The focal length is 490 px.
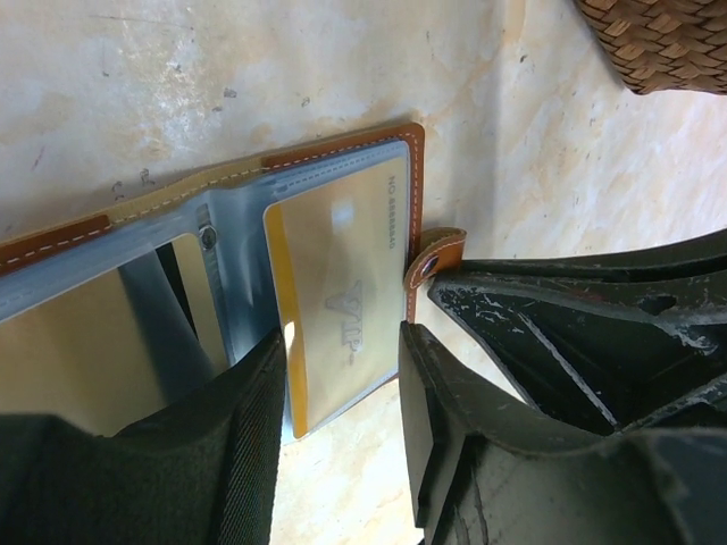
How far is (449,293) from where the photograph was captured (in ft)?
0.620

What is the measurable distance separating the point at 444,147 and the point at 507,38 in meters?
0.045

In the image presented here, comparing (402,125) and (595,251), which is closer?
(402,125)

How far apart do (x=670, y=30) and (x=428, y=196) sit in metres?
0.107

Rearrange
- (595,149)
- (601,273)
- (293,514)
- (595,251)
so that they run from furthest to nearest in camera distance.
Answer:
(595,251) → (595,149) → (293,514) → (601,273)

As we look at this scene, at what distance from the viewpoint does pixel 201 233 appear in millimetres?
113

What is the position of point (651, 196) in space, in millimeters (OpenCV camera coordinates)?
(194, -51, 333)

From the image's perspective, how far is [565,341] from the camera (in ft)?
0.559

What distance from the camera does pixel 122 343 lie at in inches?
4.03

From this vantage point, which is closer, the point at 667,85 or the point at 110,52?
the point at 110,52

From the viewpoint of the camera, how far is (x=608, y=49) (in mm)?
211

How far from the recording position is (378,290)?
0.553 ft

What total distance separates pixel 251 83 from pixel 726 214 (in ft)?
1.739

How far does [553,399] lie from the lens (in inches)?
7.09

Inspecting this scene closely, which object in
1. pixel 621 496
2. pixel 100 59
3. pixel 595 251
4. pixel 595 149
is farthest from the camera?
pixel 595 251

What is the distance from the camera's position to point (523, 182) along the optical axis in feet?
0.721

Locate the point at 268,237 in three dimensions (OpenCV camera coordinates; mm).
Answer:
(-24, -9, 124)

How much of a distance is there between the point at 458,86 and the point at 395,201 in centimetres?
4.8

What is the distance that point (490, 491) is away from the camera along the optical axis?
64mm

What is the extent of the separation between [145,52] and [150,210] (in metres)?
0.034

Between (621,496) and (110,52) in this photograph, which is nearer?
(621,496)

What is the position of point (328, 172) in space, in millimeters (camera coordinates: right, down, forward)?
(-10, -27, 134)

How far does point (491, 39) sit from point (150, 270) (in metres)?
0.139
